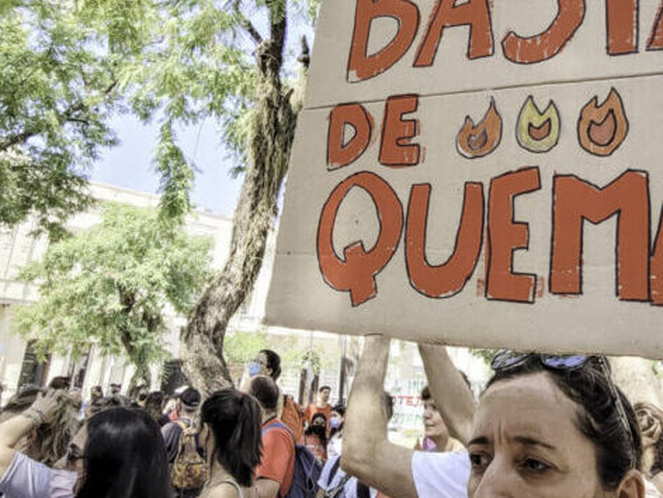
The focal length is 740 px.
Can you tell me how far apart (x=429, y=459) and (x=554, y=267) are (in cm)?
127

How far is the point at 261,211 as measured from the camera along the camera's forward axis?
29.9ft

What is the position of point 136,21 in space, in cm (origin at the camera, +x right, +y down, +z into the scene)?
(-215, -256, 849)

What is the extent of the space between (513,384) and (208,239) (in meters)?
29.6

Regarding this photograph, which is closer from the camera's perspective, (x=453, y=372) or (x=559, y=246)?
(x=559, y=246)

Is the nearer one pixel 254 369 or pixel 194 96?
pixel 254 369

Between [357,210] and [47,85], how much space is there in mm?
13117

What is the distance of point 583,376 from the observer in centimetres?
165

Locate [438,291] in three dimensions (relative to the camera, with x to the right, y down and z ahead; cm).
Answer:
(23, 9, 155)

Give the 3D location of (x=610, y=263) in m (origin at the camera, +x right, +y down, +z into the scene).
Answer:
(0.52, 0.03, 1.32)

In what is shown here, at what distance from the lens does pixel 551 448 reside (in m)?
1.51

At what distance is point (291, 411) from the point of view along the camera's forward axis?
8148 mm

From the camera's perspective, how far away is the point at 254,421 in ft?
12.4

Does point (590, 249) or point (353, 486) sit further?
point (353, 486)

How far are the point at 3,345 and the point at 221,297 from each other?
31.9 m

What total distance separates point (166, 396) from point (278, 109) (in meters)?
7.09

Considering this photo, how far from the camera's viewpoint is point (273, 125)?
9087 millimetres

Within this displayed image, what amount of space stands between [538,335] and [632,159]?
1.23 feet

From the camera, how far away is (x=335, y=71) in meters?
1.89

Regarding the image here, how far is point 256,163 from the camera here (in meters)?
9.06

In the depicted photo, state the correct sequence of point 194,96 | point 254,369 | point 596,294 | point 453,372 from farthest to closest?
point 194,96 → point 254,369 → point 453,372 → point 596,294

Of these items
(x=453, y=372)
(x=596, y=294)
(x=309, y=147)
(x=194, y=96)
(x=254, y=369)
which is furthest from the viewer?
(x=194, y=96)

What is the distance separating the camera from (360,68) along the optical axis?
72.3 inches
